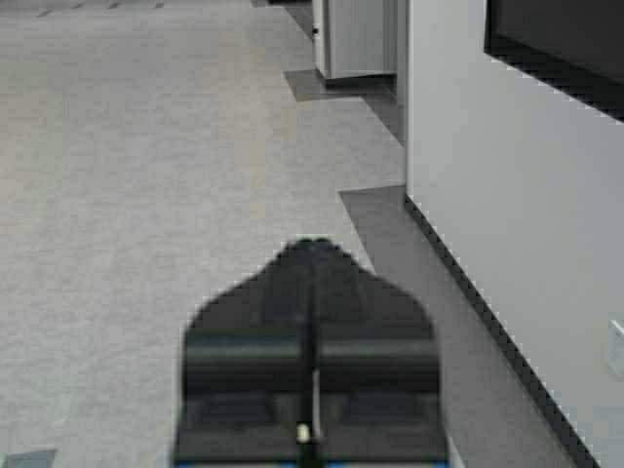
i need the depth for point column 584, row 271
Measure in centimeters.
146 cm

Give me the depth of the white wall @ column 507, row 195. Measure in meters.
1.85 m

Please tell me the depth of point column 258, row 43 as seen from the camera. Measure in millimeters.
6911 mm

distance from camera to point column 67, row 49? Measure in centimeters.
713 cm

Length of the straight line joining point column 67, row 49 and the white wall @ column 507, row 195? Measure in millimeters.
6611 mm

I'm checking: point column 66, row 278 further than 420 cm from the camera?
no

